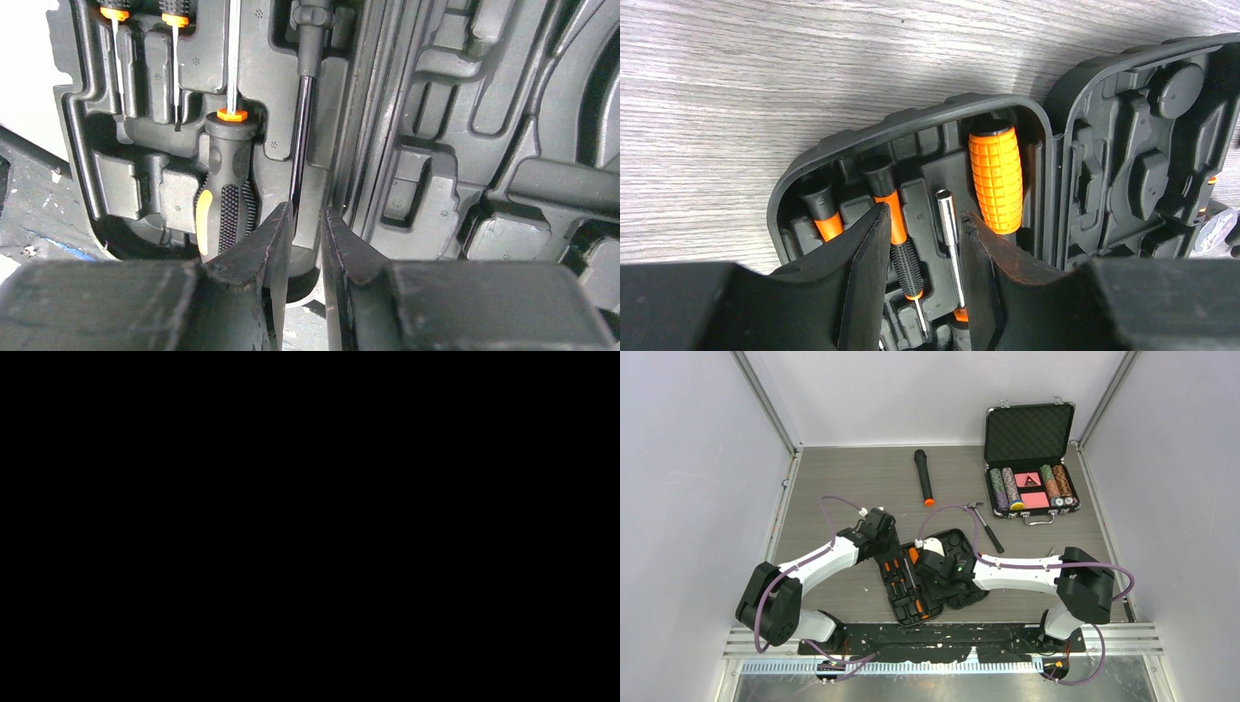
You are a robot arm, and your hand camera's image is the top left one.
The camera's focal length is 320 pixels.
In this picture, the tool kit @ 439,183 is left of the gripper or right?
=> The answer is right.
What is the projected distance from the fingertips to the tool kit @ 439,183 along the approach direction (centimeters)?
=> 0.9 cm ahead.
